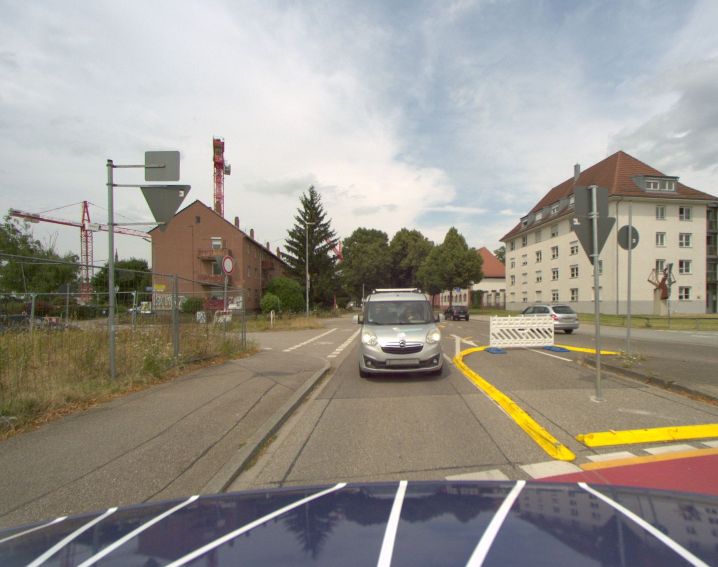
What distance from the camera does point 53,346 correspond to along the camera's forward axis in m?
6.86

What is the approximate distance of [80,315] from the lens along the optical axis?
39299 millimetres

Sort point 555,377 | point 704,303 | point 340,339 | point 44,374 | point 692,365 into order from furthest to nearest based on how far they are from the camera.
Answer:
point 704,303 > point 340,339 > point 692,365 > point 555,377 > point 44,374

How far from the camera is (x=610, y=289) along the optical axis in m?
31.4

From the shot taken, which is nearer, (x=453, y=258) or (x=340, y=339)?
(x=340, y=339)

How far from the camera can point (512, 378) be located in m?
6.87

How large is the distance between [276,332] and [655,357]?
61.5ft

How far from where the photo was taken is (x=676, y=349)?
10.4 m

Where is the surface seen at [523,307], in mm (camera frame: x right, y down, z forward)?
(24442, 3470, 48430)

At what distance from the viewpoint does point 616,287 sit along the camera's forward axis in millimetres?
30822

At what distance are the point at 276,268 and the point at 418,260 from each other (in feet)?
81.2

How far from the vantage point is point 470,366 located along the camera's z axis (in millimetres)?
8396

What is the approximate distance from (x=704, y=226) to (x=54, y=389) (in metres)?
47.7

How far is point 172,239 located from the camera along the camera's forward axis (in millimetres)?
41451

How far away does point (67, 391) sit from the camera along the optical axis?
569 cm

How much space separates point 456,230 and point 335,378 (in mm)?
39362

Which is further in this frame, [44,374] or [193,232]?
[193,232]

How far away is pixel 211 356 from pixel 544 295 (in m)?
44.2

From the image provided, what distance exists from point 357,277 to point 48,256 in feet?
138

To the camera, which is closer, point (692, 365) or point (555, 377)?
point (555, 377)

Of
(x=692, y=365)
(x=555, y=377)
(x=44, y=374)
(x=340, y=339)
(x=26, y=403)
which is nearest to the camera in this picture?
(x=26, y=403)

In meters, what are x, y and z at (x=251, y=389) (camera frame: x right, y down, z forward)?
(-1.91, 1.95, 6.55)

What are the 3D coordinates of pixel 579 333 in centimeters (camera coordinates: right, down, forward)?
(1088, 243, 1567)
